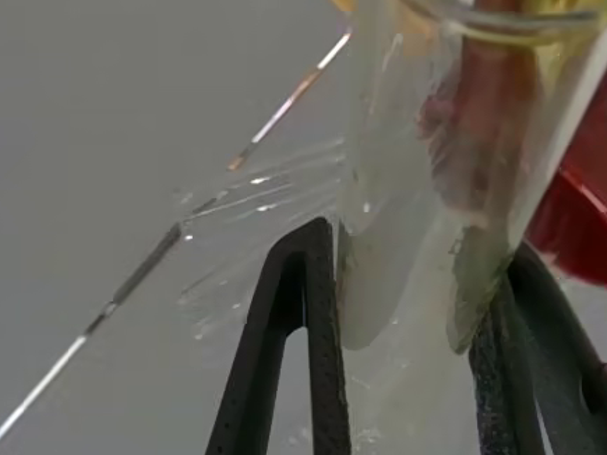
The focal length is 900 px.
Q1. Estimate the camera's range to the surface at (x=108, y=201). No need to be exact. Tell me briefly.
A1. Close to 42 centimeters.

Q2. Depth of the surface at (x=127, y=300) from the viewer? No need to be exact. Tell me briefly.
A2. Depth: 42 centimeters.

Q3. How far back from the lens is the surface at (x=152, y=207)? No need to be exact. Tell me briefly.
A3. Looks like 42 centimeters.

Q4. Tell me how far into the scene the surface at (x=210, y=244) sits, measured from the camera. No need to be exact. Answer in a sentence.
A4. It's about 43 centimeters away.

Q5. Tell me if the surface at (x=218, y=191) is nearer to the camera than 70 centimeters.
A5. yes

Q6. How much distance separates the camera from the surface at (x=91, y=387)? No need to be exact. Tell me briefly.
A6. Roughly 42 centimeters.

